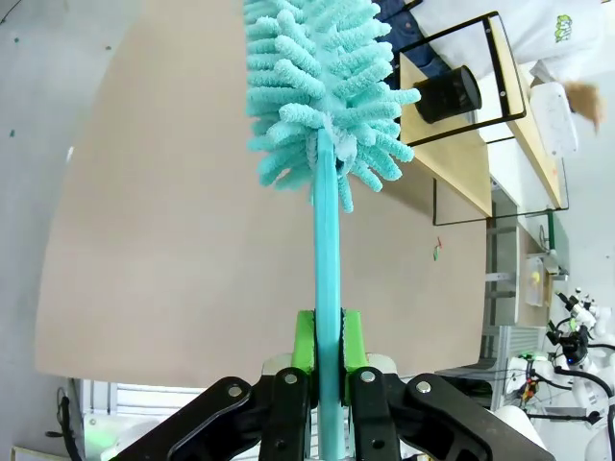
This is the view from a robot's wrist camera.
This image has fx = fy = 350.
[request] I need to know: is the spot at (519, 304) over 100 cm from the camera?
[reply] Yes.
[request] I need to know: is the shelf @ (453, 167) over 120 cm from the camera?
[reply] No.
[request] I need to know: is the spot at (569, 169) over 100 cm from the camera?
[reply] Yes.
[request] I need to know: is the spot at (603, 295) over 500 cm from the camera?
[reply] No.
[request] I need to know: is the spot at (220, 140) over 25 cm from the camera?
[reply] Yes.
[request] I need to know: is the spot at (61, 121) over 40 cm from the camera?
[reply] Yes.
